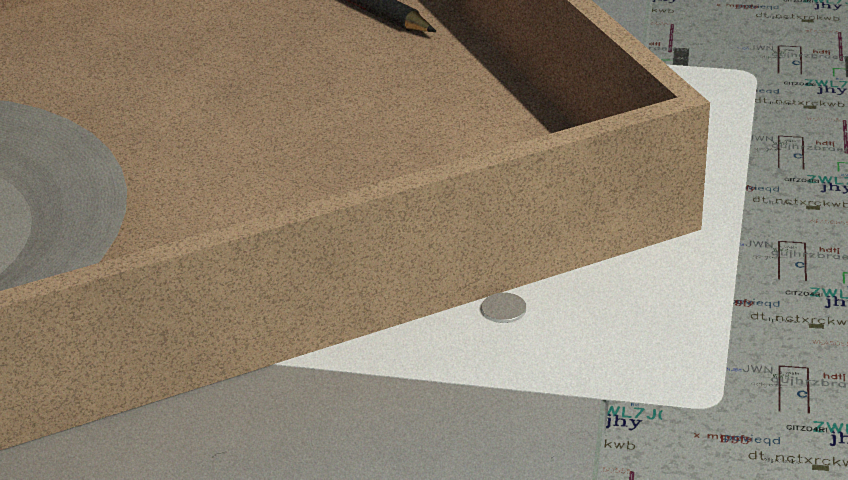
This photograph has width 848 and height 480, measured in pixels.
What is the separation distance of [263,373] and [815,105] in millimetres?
1690

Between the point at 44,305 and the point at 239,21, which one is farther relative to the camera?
the point at 239,21

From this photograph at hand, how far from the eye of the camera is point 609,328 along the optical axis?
0.876 meters

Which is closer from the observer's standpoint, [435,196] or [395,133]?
[435,196]

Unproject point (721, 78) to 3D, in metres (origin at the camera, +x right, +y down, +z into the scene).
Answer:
(0.169, -0.091, 1.056)

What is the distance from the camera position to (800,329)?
2.052m

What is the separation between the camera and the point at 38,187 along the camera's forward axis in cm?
97.0

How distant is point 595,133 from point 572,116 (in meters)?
0.141

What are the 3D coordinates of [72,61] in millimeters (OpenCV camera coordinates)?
(-205, -104, 1088)

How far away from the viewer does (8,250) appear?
930 mm

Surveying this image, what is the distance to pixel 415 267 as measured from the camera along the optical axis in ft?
2.850

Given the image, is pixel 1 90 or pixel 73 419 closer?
pixel 73 419

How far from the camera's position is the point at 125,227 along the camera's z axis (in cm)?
95.0

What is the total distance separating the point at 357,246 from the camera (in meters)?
0.847

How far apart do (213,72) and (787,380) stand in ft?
3.513

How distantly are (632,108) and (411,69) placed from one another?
0.556 ft

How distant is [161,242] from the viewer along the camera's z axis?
36.95 inches
